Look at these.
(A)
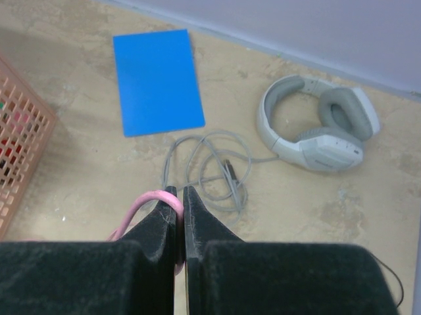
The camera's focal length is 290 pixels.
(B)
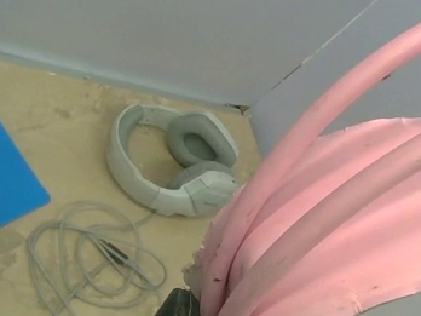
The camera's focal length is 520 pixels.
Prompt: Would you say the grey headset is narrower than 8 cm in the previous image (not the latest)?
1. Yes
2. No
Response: 2. No

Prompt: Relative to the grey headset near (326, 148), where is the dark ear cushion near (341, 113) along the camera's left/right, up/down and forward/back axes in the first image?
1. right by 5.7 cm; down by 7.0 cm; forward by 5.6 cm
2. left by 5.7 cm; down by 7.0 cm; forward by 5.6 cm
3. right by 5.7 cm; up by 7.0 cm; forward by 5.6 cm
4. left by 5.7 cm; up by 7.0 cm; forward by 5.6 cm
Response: 3. right by 5.7 cm; up by 7.0 cm; forward by 5.6 cm

